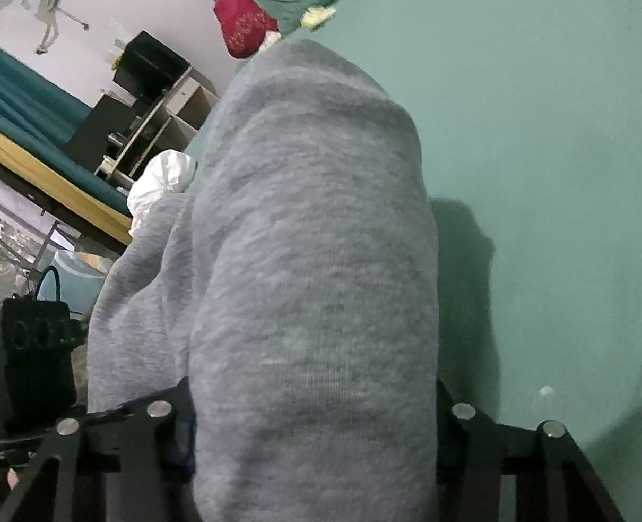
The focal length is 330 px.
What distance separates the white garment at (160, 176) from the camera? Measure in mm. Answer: 625 millimeters.
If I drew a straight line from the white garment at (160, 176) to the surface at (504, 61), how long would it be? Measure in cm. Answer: 66.3 centimeters.
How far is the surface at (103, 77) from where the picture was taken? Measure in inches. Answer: 69.6 inches.
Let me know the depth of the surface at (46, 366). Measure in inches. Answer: 6.0 inches.
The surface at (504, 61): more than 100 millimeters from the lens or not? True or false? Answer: True.
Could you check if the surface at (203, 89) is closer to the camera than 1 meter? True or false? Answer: False.
